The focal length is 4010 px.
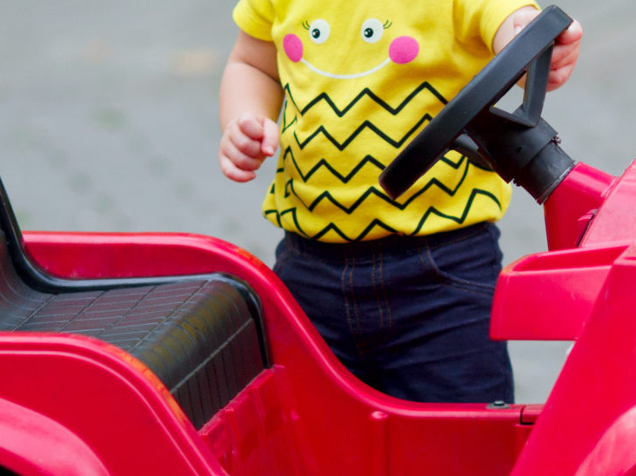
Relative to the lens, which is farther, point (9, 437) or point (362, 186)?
point (362, 186)

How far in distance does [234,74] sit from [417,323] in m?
0.51

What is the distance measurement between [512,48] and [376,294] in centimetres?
95

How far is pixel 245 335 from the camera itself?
19.9 ft

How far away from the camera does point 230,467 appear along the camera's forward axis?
5.67 meters

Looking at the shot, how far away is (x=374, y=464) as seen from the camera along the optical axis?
245 inches

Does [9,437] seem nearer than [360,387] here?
Yes

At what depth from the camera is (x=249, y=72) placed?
20.9 feet

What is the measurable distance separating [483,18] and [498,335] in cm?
69

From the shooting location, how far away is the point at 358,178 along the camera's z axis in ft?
19.6

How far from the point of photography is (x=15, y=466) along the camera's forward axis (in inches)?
197

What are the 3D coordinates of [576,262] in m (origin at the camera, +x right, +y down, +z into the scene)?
(0.34, 0.03, 5.24)

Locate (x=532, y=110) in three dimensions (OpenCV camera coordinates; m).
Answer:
(0.29, -0.17, 5.48)

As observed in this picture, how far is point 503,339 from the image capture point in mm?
5377

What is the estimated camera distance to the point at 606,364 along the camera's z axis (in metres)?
4.92

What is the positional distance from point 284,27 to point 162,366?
82 cm

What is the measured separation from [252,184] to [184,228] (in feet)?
4.04

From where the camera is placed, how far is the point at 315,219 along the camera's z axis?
6.13m

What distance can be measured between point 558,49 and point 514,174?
19cm

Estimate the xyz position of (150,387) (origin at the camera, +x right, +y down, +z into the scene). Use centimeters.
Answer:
(-21, 19, 506)
